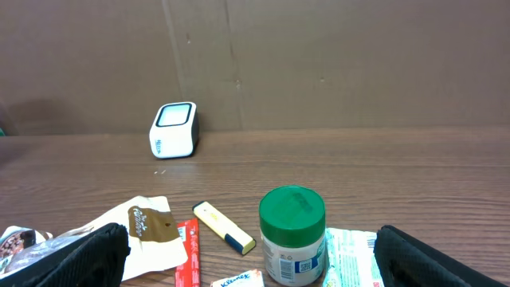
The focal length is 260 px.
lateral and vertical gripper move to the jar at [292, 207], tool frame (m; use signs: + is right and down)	[0.038, 0.091]
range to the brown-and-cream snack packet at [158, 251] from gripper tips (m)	0.258
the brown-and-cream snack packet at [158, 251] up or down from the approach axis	down
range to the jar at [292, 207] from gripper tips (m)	0.164
